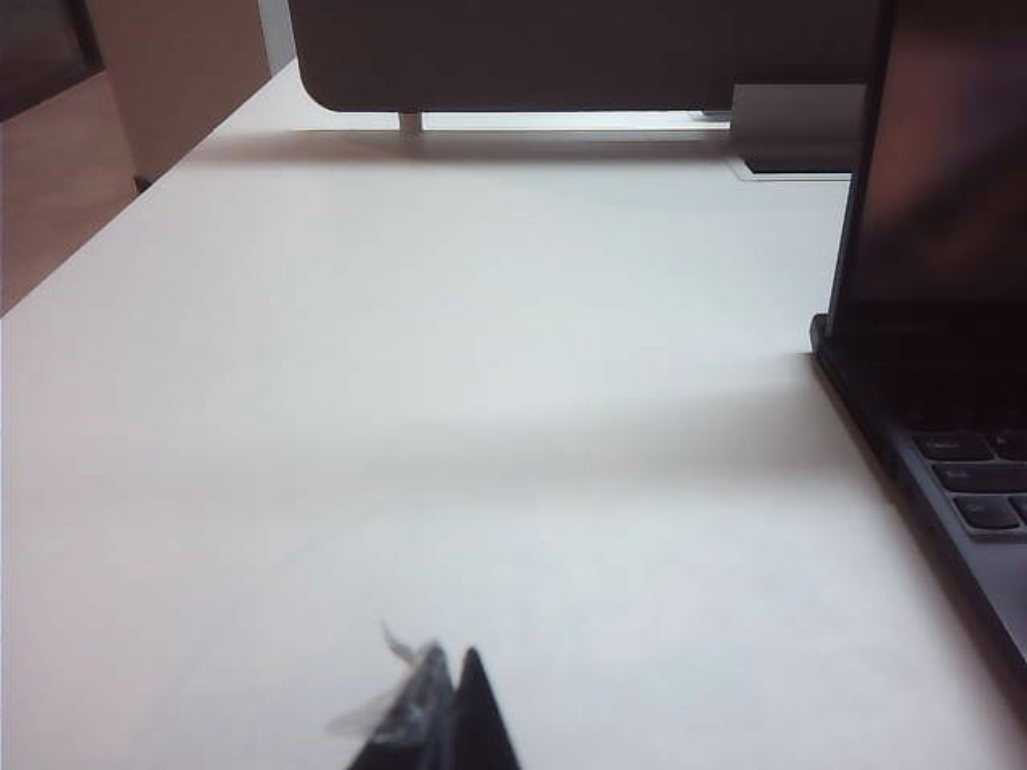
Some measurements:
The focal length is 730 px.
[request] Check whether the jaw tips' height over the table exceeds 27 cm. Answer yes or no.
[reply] no
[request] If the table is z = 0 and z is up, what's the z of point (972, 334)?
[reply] Its height is 2.5 cm.
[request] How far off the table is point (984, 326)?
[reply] Its height is 2.9 cm.
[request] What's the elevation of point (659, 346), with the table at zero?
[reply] It's 0.0 cm up.
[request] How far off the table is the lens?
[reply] The camera is at 21.6 cm.
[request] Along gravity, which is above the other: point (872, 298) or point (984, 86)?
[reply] Point (984, 86) is higher.
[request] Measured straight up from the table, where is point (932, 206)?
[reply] It's 8.7 cm up.
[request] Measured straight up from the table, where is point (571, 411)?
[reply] Its height is 0.0 cm.
